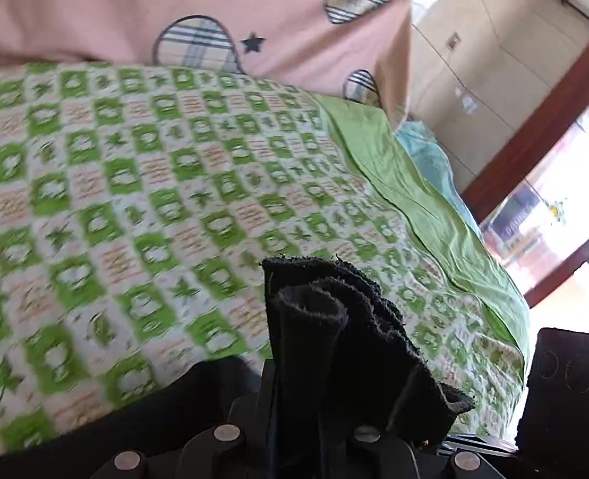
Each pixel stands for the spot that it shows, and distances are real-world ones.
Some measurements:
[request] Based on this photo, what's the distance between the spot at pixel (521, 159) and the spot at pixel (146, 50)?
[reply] My estimate is 1900 mm.
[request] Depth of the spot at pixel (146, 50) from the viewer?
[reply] Depth: 378 mm.
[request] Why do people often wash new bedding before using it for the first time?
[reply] Washing removes leftover dye, dust and finishing chemicals, and it can make the fabric softer.
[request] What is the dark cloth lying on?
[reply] The green and white patterned sheet
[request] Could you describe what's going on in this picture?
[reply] A dark piece of cloth lies bunched up on a surface covered with a green and white patterned sheet, with black equipment along the bottom edge. Pink fabric with plaid shapes is at the top, and a tiled wall and a brown frame are on the right.
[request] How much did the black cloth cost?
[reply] The photo doesn't show what it cost, so I can't tell.
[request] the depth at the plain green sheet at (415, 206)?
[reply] 617 mm or so.
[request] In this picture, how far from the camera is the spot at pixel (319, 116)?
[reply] Approximately 583 mm.
